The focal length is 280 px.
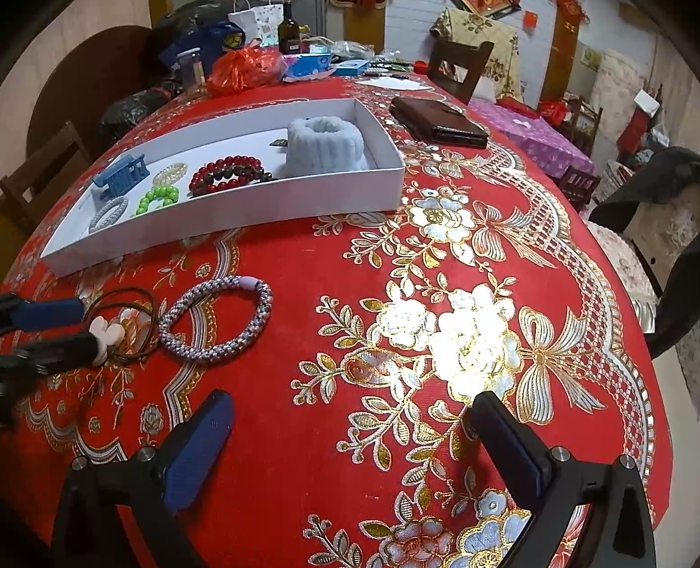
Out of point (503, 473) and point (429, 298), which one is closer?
point (503, 473)

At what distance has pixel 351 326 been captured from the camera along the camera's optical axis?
0.437ft

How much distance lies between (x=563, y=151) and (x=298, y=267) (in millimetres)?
2150

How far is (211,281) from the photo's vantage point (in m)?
0.15

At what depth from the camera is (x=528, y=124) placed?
1598mm

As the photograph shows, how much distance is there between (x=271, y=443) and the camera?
0.10 m

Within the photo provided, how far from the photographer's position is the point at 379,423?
104 mm

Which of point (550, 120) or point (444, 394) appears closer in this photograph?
point (444, 394)

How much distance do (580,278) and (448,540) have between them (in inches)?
7.57

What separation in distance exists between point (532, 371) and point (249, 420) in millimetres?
138

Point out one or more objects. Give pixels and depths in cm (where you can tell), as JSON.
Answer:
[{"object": "bottle", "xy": [289, 31]}, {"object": "dark jacket", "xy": [670, 171]}, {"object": "white mouse-shaped charm", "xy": [104, 334]}, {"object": "brown wallet", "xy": [437, 122], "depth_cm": 28.3}, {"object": "grey braided bracelet", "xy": [215, 323]}, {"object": "white tray", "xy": [238, 219], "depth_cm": 17.4}]

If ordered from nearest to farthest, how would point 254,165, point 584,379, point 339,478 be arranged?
point 339,478 → point 584,379 → point 254,165

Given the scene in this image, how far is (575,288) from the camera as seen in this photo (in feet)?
0.49

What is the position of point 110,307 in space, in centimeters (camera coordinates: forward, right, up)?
(14.2, -16.6, -1.1)

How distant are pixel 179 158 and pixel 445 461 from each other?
1.285 ft

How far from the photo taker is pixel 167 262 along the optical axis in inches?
6.51

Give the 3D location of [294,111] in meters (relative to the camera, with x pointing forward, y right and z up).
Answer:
(0.295, -0.068, 0.216)

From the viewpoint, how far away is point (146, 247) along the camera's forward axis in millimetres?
174
